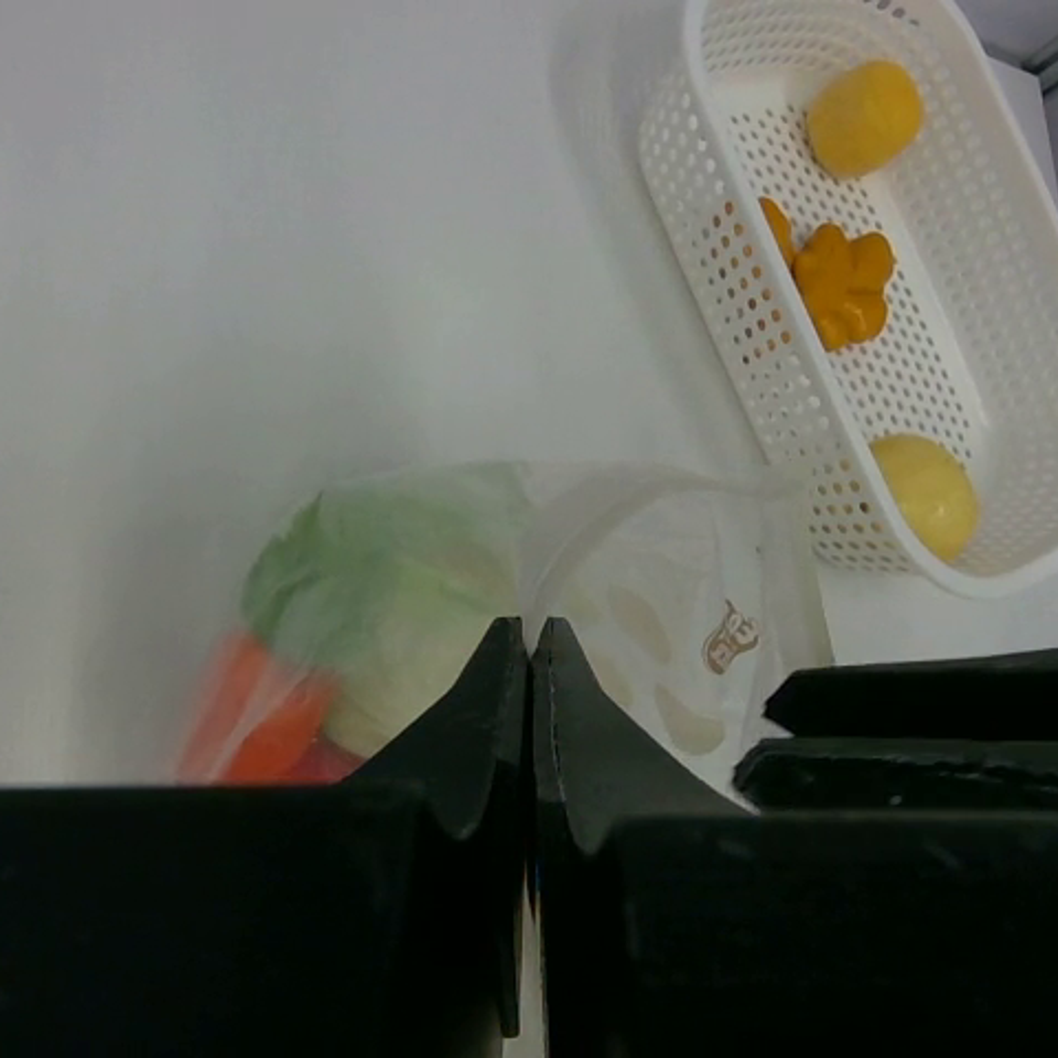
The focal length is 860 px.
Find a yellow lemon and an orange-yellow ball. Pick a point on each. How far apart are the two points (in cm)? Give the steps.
Yellow lemon: at (920, 488), depth ≈ 43.6 cm
Orange-yellow ball: at (862, 115), depth ≈ 50.9 cm
Offset across the image ≈ 22.6 cm
Depth offset = 50.9 − 43.6 = 7.3 cm
Total distance = √(offset across the image² + depth offset²) = √(22.6² + 7.3²) = 23.7 cm
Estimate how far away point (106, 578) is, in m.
0.332
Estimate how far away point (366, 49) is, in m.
0.428
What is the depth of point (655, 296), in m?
0.475
